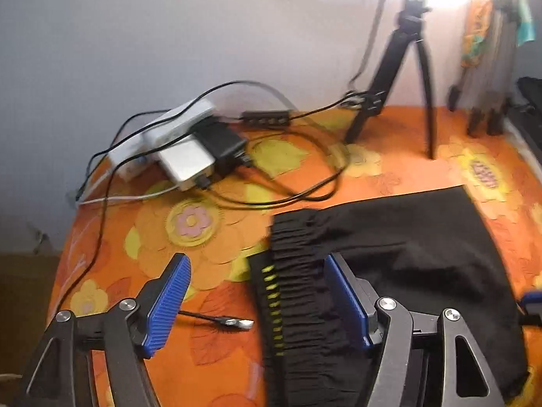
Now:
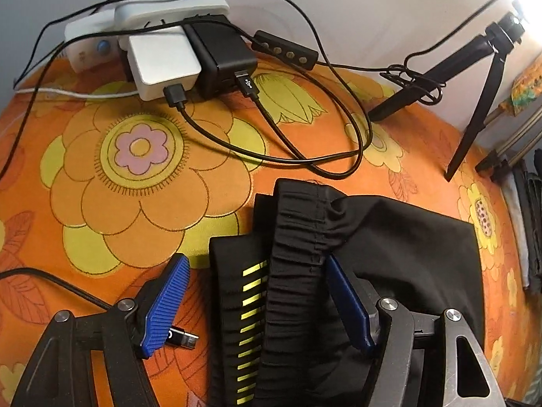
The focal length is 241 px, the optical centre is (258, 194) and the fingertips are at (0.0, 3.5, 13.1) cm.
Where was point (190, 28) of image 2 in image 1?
[197, 133]
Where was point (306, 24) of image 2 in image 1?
[273, 92]
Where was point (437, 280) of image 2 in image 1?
[435, 249]
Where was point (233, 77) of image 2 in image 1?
[234, 158]
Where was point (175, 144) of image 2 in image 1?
[213, 212]
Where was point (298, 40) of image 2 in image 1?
[273, 106]
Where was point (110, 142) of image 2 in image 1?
[171, 222]
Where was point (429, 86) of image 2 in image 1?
[370, 100]
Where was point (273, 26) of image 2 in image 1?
[253, 103]
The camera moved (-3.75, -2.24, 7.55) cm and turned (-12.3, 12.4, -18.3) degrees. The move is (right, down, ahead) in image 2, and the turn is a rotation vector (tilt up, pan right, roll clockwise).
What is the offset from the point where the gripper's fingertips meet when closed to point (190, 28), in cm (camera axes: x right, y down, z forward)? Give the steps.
In image 1: (197, 133)
Lens distortion: too large to triangulate
Estimated depth ≈ 14.3 cm
Right of the camera ≈ -5.1 cm
Down from the camera ≈ -12.4 cm
Offset = (right, down, depth) - fingertips = (-5.1, -12.4, 14.3) - (0.0, 3.5, 13.1) = (-5.1, -15.9, 1.2) cm
Between the fingers? no
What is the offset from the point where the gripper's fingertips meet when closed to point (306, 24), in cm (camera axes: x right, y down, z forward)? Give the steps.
In image 1: (273, 92)
Lens distortion: too large to triangulate
Estimated depth ≈ 20.7 cm
Right of the camera ≈ 5.1 cm
Down from the camera ≈ -18.3 cm
Offset = (right, down, depth) - fingertips = (5.1, -18.3, 20.7) - (0.0, 3.5, 13.1) = (5.1, -21.8, 7.6) cm
Between the fingers? no
